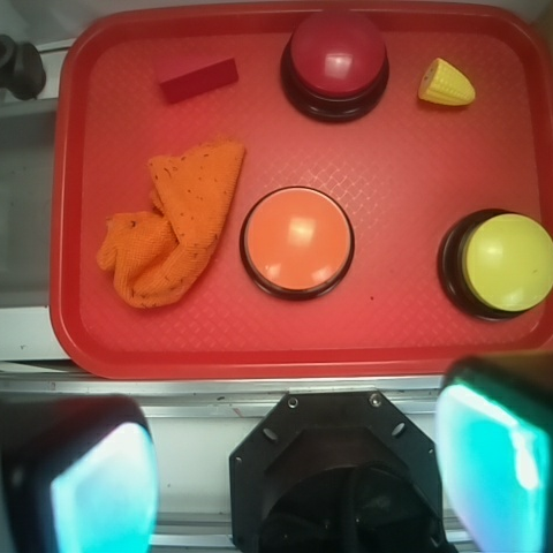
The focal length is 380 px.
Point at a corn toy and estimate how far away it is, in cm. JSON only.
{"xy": [447, 84], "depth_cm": 28.8}
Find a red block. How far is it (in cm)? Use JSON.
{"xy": [197, 80], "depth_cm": 29.4}
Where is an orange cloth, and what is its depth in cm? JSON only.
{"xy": [167, 226], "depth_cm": 27.9}
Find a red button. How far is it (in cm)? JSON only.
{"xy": [336, 50], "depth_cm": 27.4}
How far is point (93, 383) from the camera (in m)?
0.286
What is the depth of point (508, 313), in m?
0.269
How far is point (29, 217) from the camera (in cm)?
29.6
